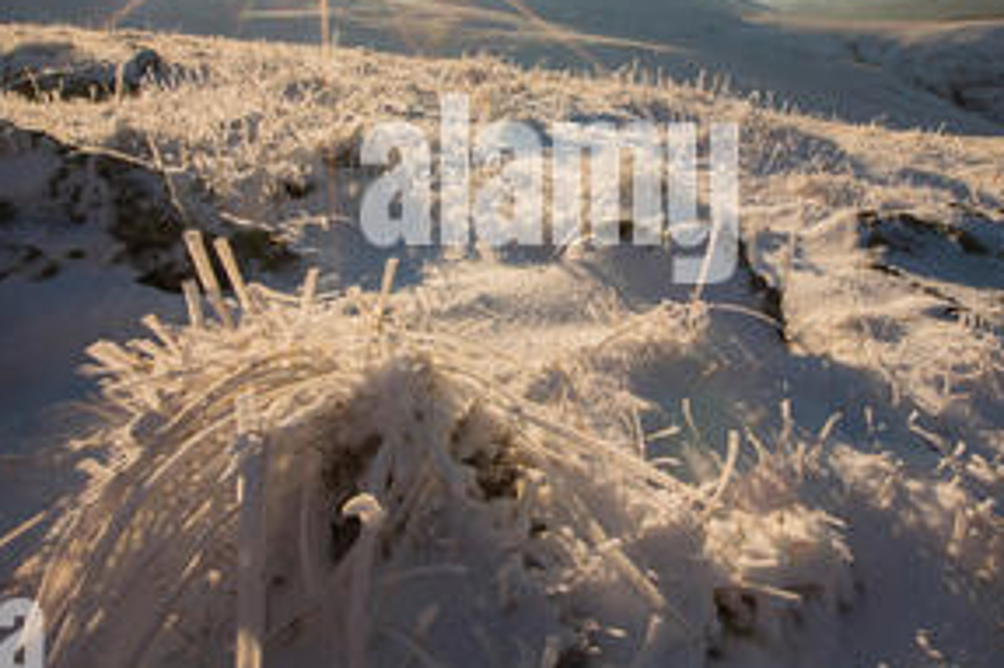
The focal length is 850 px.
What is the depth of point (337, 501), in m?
0.650
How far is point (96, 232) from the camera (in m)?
1.110
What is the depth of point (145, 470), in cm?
61.9
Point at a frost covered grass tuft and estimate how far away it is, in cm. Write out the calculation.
Position in the image: (390, 536)
Opposite edges: (61, 515), (844, 571)
Size in the image = √((844 − 61)² + (571 − 515)²) = 785 px
Actual size ≈ 58.4 cm
Distance = focal length × actual size ÷ size in the image = 850 × 58.4 ÷ 785 = 63.2 cm
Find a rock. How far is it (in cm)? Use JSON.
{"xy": [963, 281], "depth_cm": 132.9}
